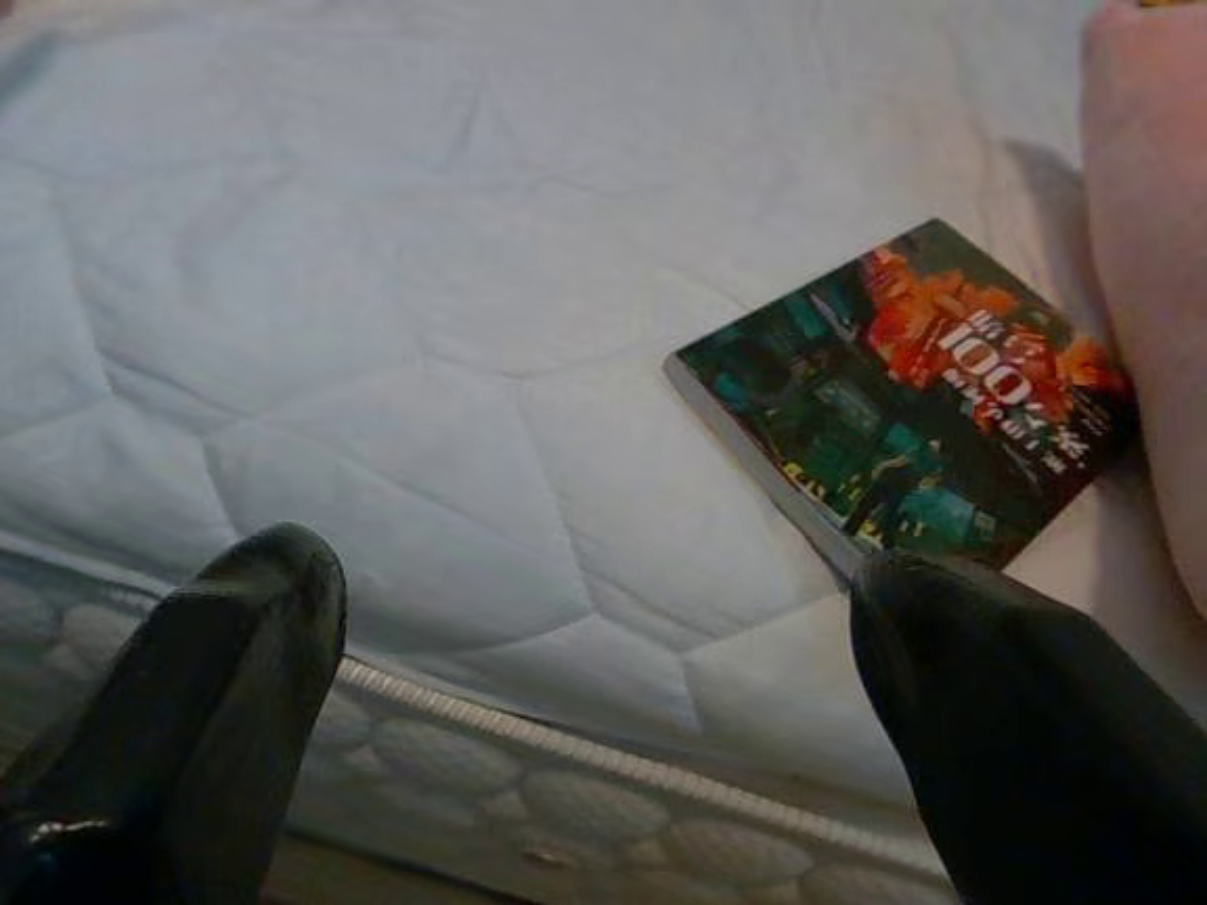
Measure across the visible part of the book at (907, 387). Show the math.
Real size: about 13.4 cm
Edge pixels: (816, 281), (1035, 536)
Size in pixels = sqrt((1035 - 816)^2 + (536 - 281)^2) = 336 px
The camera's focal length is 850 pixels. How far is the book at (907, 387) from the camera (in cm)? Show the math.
Distance from the camera = focal length * real size / size in pixels = 850 * 13.4 / 336 = 33.9 cm
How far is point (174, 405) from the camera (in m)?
0.29
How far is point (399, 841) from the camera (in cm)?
45.6
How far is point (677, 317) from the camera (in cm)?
34.3
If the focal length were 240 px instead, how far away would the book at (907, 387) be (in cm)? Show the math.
Distance from the camera = focal length * real size / size in pixels = 240 * 13.4 / 336 = 9.6 cm
